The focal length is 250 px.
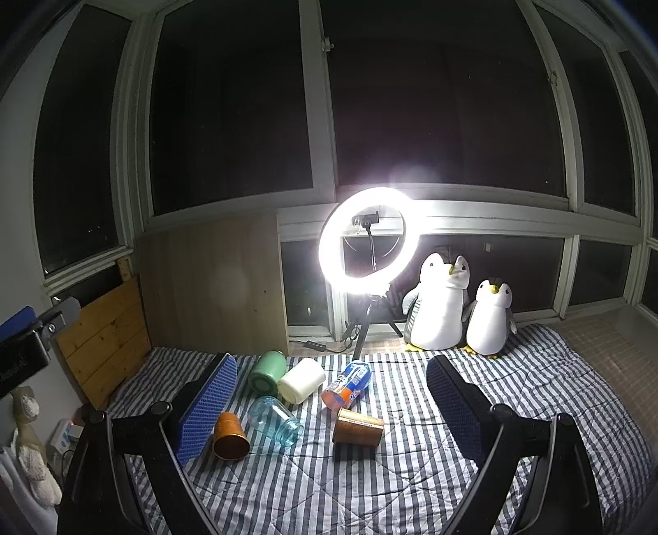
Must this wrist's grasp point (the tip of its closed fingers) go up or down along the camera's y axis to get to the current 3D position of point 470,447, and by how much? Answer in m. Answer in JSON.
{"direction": "down", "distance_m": 0.020}

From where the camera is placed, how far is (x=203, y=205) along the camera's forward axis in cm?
68.5

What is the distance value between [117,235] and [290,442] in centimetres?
90.7

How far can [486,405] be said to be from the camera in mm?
70

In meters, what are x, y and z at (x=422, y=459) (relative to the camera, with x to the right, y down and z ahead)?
(0.166, 0.317, 0.358)

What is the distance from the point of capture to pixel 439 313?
646mm

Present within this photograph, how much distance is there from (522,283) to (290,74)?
1.02 meters

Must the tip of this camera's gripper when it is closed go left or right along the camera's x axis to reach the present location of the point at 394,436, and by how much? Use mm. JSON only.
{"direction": "right", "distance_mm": 124}

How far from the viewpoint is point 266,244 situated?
662 millimetres

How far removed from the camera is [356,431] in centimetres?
39.3

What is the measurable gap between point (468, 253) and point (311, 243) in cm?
49.0

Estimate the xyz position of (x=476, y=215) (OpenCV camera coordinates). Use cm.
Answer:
(41.1, -19.5, 61.0)

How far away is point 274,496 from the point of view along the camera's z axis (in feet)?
1.02

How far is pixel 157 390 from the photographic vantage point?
546 mm

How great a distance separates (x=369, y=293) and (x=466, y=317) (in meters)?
0.30

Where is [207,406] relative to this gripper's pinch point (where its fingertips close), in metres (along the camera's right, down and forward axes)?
(-0.051, 0.013, -0.043)

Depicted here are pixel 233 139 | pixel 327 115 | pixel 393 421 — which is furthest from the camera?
pixel 233 139

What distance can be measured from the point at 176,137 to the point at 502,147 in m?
1.06

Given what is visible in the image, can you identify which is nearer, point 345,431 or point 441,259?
point 345,431

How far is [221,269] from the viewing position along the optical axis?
0.69 meters

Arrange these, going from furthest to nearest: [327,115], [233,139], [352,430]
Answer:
[233,139] > [327,115] > [352,430]

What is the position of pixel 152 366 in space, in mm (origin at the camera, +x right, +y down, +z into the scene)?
(-576, 266, 645)

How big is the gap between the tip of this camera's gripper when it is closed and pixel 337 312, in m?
0.65

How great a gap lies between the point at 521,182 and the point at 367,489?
91.9cm

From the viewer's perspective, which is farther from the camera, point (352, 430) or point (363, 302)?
point (363, 302)

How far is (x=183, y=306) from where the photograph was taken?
721 mm
